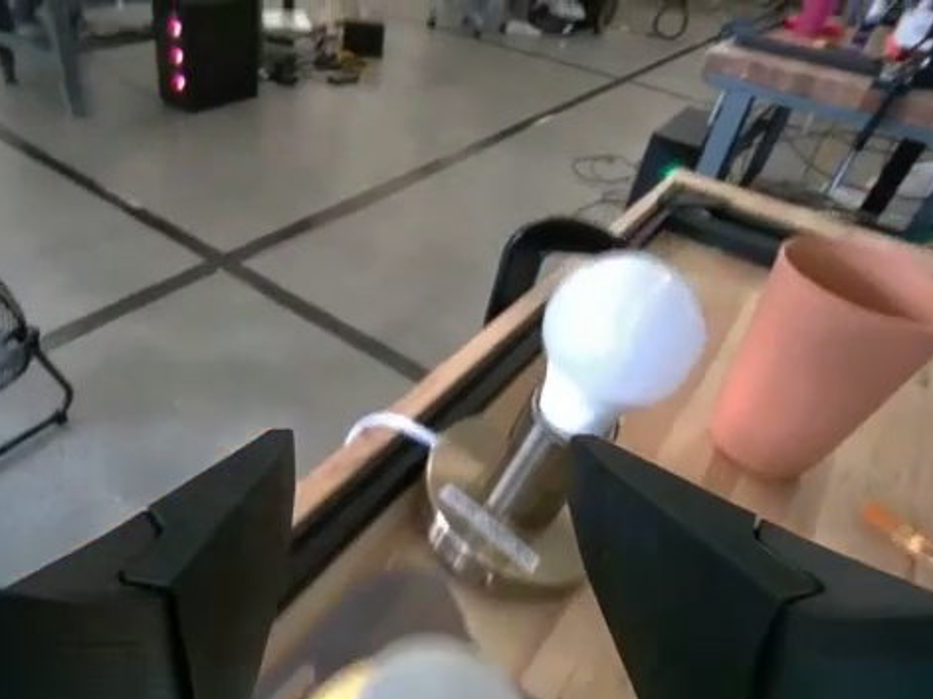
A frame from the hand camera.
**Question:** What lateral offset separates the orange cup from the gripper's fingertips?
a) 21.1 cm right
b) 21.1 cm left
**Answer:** a)

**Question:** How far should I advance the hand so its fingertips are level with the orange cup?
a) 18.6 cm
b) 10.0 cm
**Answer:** a)

